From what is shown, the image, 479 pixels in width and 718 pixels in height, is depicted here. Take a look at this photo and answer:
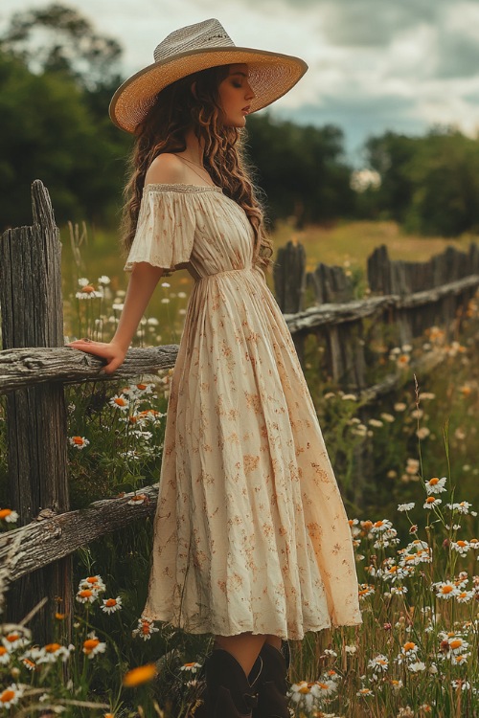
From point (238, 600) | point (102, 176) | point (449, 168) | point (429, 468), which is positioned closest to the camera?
point (238, 600)

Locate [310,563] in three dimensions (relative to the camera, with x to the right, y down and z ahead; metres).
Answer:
(0.23, 0.67, 2.91)

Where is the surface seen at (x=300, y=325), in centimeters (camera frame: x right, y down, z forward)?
(32, -17, 464)

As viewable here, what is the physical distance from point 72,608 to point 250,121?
48335 millimetres

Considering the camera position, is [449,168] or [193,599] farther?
[449,168]

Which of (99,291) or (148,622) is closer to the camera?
(148,622)

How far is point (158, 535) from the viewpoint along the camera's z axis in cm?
288

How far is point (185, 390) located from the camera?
113 inches

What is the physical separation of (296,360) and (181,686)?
3.76ft

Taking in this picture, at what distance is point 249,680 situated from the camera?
110 inches

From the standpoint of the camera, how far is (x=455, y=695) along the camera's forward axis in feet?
9.04

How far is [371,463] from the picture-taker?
5.47 m

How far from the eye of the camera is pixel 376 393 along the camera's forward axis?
18.9 ft

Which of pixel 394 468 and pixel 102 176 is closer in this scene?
pixel 394 468

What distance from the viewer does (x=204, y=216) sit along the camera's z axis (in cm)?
285

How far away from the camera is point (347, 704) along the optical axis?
284 centimetres

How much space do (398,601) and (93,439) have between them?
4.71 ft

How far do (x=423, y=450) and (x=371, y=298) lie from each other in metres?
1.11

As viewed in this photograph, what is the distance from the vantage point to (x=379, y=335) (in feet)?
20.0

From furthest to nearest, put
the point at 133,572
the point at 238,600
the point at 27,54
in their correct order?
the point at 27,54 > the point at 133,572 > the point at 238,600

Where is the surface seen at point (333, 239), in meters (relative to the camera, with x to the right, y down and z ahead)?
(2.03, -2.57, 19.27)

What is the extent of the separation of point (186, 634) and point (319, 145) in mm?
52424

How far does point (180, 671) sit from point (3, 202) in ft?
72.3
